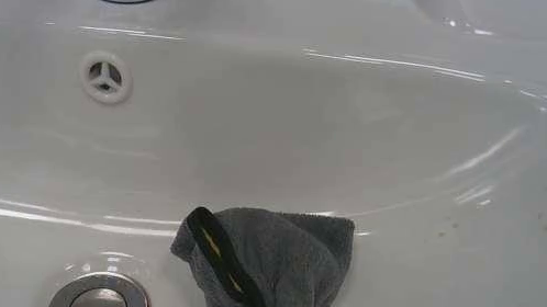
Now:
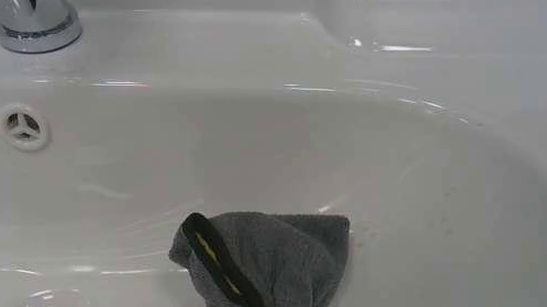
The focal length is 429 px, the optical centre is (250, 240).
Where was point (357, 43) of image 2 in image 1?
[452, 23]
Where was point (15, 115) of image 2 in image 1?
[100, 64]
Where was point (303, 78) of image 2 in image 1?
[399, 54]
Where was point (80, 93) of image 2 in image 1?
[168, 47]
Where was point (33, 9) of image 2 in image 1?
out of view
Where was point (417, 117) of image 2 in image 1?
[519, 105]
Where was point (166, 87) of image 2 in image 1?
[258, 49]
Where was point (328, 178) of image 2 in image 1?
[412, 161]
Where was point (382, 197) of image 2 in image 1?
[470, 186]
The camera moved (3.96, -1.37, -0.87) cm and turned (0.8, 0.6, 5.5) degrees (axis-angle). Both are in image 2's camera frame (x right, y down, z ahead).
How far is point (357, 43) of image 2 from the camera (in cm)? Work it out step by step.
Match in image 1: (452, 23)
Lens distortion: small
Corrected for the turn = (452, 23) rotated by (-0.8, -0.6, -5.5) degrees = (424, 14)
Parallax in x = 424 − 357 = 67 px
Pixels from centre = 424 − 250 = 174 px
Depth = (focal length × move right − pixels from centre × move ahead) ÷ parallax = (429 × 3.96 − 174 × (-0.87)) ÷ 67 = (1698.84 − (-151.38)) ÷ 67 = 1850.22 ÷ 67 = 27.6 cm
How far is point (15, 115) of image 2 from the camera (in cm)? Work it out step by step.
Match in image 1: (100, 64)
Lens distortion: small
Corrected for the turn = (100, 64) rotated by (-0.8, -0.6, -5.5) degrees = (80, 86)
Parallax in x = 80 − 15 = 65 px
Pixels from centre = 80 − 250 = -170 px
Depth = (focal length × move right − pixels from centre × move ahead) ÷ parallax = (429 × 3.96 − (-170) × (-0.87)) ÷ 65 = (1698.84 − 147.9) ÷ 65 = 1550.94 ÷ 65 = 23.9 cm
